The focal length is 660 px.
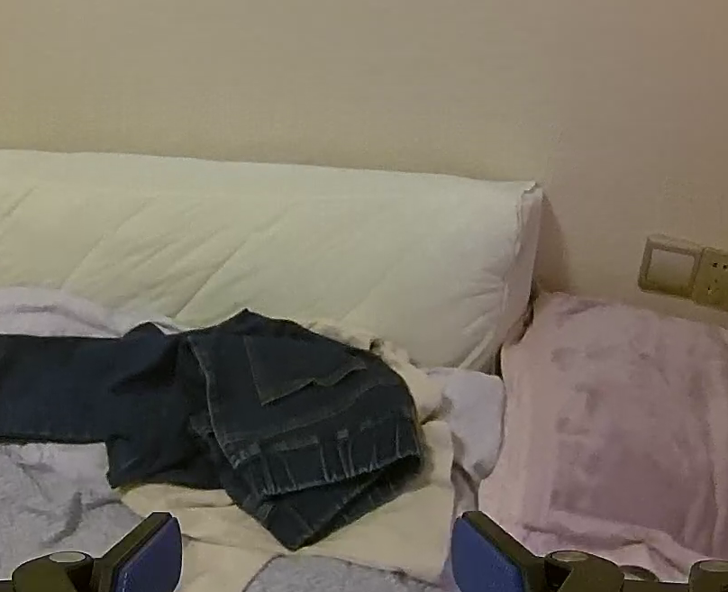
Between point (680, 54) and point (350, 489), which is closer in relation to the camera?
point (350, 489)

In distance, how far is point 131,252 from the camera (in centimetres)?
88.5

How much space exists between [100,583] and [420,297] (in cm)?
74.4

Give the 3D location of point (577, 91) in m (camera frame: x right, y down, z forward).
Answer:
(0.290, -0.280, 0.848)

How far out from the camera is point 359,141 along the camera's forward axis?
0.948m

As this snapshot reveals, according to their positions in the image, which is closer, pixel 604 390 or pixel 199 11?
pixel 604 390

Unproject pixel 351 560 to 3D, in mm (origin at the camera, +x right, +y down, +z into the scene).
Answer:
(-9, 253, 609)

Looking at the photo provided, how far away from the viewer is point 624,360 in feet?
2.554

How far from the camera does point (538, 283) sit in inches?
38.51

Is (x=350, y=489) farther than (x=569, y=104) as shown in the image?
No

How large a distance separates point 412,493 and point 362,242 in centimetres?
32.0

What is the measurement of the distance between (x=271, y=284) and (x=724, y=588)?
789 mm

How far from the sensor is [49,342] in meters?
0.758

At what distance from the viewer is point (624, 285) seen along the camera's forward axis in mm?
949

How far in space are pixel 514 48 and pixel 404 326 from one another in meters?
0.402

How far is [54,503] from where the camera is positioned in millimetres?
646

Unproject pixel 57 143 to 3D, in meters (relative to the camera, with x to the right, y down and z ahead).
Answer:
(-0.520, -0.275, 1.051)

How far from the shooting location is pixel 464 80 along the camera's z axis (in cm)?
87.7

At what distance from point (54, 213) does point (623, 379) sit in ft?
2.656

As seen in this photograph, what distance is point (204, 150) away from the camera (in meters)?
1.004

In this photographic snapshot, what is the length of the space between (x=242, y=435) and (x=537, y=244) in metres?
0.521
